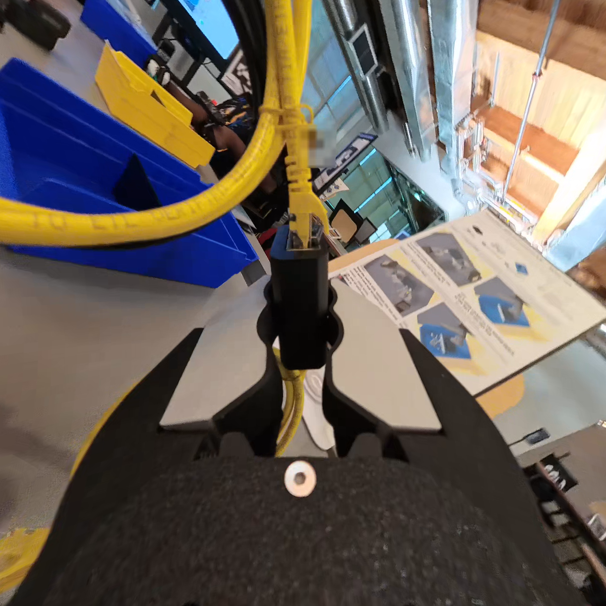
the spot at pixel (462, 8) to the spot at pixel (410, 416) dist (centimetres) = 387
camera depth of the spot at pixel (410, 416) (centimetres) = 6
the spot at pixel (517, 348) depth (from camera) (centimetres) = 39
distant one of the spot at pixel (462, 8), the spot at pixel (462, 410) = spot at pixel (462, 8)
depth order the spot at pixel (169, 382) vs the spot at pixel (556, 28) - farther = spot at pixel (556, 28)
